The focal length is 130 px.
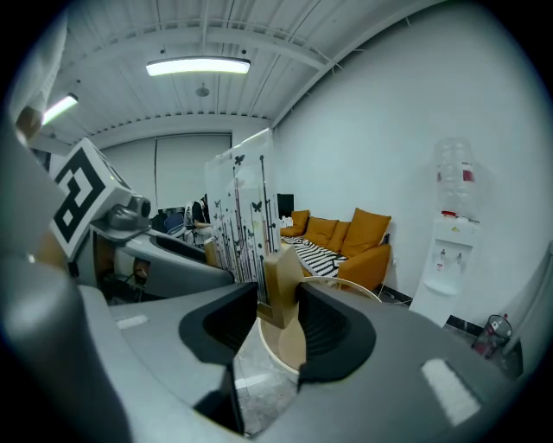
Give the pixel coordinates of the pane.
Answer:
(238, 208)

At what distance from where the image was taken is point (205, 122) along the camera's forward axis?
2.12 metres

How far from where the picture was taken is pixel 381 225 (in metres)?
0.91

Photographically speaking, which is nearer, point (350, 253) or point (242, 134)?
point (350, 253)

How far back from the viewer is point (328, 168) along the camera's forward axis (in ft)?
4.95

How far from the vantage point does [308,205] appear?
1974 millimetres

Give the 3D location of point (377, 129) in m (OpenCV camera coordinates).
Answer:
(0.888, -0.802, 0.861)

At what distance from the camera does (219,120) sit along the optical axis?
2.21 m

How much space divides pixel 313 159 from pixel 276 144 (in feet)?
4.53

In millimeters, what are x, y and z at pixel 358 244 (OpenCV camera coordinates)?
(700, 223, 1024)

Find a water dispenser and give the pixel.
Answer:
[448, 251]

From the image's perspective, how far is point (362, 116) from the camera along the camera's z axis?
3.119 feet

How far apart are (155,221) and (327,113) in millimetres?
3520

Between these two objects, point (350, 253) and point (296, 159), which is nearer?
point (350, 253)

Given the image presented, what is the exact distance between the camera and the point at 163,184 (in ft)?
7.07

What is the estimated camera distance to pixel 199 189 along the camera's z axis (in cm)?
245.8

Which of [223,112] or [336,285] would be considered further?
[223,112]

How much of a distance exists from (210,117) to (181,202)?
1.87 metres

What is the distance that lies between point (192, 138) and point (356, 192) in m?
3.19
